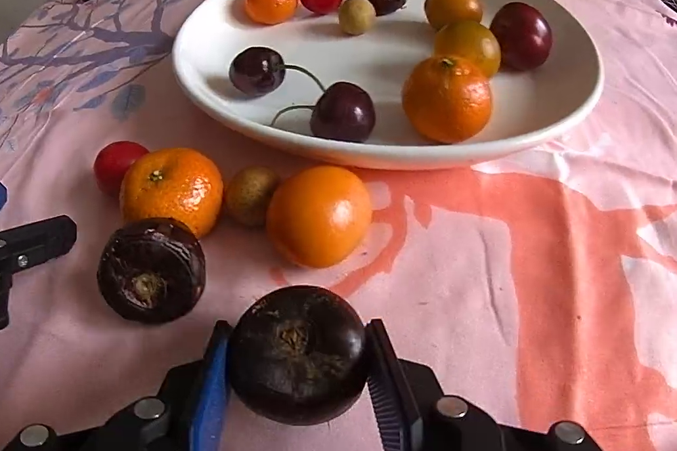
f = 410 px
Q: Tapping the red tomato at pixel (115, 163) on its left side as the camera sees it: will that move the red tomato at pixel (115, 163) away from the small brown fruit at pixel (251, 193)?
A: no
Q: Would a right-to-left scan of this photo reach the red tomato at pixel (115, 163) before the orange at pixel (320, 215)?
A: no
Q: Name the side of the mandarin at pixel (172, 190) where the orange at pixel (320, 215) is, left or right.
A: right
